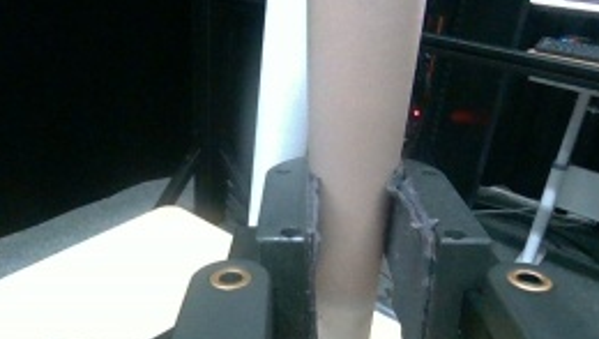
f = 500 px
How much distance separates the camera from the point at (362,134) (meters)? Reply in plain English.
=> About 0.09 meters from the camera.
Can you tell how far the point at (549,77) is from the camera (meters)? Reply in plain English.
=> About 0.95 meters.
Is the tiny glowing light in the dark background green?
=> No, the tiny glowing light is red.
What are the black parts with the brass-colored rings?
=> They are parts of the gripper.
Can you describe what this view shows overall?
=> A gripper is closed around an upright, smooth, beige-brown object in the middle of the view. Behind it are a pale flat surface, dark furniture or equipment, and a small red light. The picture is somewhat blurry.
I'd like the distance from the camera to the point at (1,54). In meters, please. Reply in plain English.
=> I'd estimate 1.19 meters.
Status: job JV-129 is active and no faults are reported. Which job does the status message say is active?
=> The active job is JV-129.
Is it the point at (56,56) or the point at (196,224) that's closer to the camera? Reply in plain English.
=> The point at (196,224) is nearer.
